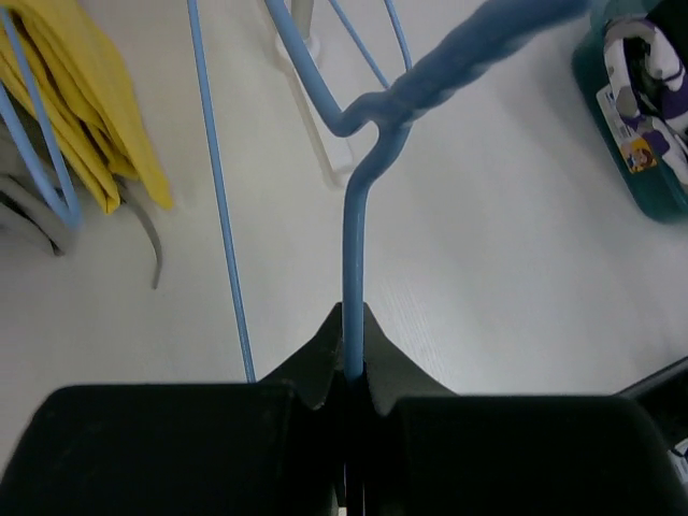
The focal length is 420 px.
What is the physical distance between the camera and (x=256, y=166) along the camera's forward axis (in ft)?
1.622

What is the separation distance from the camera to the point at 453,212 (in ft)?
1.761

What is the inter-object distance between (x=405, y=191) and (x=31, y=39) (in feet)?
1.277

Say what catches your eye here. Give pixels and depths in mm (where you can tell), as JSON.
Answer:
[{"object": "bare blue hanger", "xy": [354, 247]}, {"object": "yellow garment", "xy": [75, 118], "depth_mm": 300}]

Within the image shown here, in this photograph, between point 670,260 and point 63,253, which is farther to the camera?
point 670,260

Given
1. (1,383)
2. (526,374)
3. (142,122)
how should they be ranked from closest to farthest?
(1,383), (142,122), (526,374)

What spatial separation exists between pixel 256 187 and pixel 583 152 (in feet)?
1.528

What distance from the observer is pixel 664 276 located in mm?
591

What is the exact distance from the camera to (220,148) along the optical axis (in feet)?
1.606

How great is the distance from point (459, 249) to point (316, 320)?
0.201m

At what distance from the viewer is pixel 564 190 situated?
1.908 ft

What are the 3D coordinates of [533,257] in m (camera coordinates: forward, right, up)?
(0.550, 0.242, 0.002)

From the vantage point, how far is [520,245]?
0.549 m

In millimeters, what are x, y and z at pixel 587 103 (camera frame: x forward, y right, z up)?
(620, 355, 231)

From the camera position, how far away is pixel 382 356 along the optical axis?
0.095 meters

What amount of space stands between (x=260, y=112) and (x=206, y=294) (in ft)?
0.746

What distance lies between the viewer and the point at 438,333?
50.1 cm
